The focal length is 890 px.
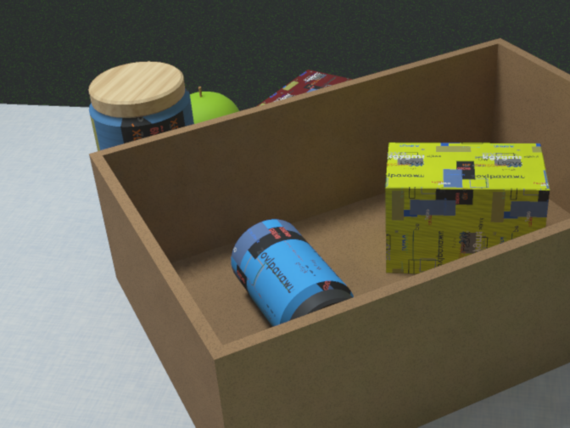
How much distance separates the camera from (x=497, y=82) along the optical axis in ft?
2.646

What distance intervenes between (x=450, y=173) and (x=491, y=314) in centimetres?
15.2

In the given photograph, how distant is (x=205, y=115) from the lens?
839mm

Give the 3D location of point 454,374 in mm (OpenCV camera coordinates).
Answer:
(109, 103, 572)

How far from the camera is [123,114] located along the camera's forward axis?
0.702 meters

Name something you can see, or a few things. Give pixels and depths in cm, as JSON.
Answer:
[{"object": "box", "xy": [460, 200], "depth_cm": 66.8}, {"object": "jar", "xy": [285, 273], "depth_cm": 63.1}]

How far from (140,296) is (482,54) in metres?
0.371

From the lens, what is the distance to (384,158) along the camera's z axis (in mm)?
795

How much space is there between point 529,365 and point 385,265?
15.9cm

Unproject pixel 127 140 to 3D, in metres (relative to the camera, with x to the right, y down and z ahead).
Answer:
(-0.127, -0.059, 0.711)

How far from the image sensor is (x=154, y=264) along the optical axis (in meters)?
0.554

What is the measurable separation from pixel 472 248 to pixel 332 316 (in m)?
0.228

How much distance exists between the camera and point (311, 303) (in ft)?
1.980

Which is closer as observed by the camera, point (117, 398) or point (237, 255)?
point (117, 398)

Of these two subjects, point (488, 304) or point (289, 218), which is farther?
point (289, 218)

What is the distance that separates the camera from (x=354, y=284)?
0.707m

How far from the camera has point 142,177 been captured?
69.5cm

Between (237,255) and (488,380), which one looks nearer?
(488,380)
